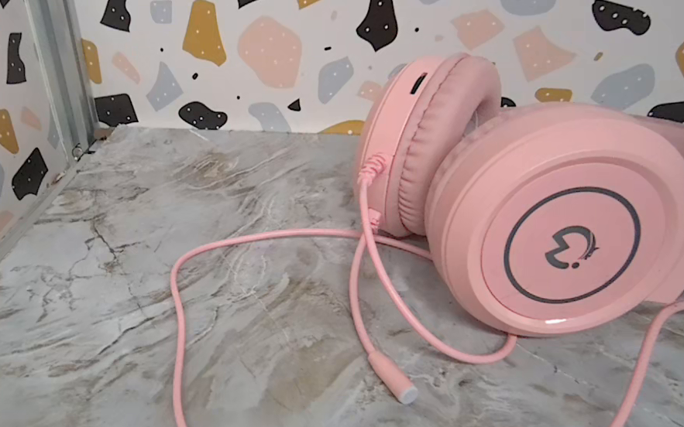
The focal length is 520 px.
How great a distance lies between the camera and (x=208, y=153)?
1.468 ft

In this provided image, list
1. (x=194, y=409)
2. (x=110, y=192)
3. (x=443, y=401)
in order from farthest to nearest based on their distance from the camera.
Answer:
1. (x=110, y=192)
2. (x=443, y=401)
3. (x=194, y=409)

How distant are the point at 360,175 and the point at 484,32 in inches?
9.14

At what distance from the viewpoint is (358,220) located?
376mm

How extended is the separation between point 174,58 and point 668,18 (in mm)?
384

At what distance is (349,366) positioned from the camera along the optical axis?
0.880ft

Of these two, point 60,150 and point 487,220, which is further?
point 60,150

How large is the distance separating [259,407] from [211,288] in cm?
8.8

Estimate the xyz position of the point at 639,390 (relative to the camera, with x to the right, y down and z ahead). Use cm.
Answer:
(12.8, 7.7, 27.8)

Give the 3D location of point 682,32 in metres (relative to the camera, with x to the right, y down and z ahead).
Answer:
(0.234, -0.119, 0.486)

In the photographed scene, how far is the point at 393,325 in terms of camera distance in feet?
0.973

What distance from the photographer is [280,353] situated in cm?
27.0

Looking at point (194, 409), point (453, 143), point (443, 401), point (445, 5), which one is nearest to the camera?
point (194, 409)

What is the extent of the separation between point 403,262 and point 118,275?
17.7cm

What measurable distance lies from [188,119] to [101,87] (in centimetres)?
9.7

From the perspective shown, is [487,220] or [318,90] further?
[318,90]

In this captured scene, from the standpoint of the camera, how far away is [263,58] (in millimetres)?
493

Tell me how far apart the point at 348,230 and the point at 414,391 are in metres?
0.132

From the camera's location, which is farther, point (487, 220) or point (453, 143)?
point (453, 143)

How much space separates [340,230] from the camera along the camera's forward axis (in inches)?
14.19

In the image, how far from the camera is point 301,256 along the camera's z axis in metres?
0.339

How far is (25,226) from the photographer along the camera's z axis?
368mm

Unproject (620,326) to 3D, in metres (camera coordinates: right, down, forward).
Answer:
(0.133, 0.056, 0.312)
